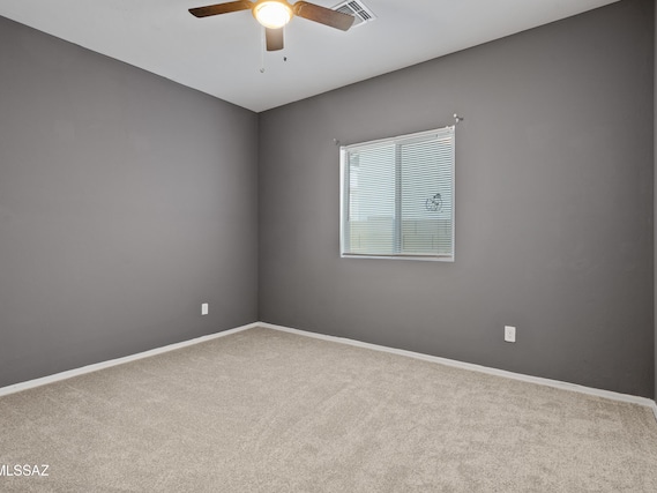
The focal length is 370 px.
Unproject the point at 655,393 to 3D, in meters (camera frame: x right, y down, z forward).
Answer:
(2.08, 0.93, 2.42)

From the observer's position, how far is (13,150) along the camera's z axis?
2.60 m

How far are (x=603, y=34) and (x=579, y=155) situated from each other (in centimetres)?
82

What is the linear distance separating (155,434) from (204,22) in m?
2.75

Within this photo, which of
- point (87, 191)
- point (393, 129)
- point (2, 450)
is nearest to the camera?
point (2, 450)

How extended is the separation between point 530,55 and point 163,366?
12.7 feet

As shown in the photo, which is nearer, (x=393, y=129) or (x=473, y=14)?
(x=473, y=14)

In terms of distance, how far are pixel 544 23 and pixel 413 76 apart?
104cm

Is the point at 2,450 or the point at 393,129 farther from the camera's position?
the point at 393,129

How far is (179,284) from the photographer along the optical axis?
3.76 m

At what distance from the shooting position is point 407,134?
3495mm

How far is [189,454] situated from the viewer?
5.99ft

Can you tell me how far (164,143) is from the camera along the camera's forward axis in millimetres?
3596

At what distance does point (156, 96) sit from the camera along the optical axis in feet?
11.6

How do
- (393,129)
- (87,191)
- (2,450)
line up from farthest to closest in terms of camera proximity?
(393,129) > (87,191) > (2,450)

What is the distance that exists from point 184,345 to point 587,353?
3.48 meters

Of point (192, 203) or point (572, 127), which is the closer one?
point (572, 127)

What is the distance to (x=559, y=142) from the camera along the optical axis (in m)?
2.76

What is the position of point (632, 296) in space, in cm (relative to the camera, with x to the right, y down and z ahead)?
(202, 33, 252)

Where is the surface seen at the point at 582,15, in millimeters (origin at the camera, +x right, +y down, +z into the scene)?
(1793, -1634, 2670)

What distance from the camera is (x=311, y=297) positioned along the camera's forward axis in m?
4.19

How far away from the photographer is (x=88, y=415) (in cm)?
221

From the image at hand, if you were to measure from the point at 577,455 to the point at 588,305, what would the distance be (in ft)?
3.83
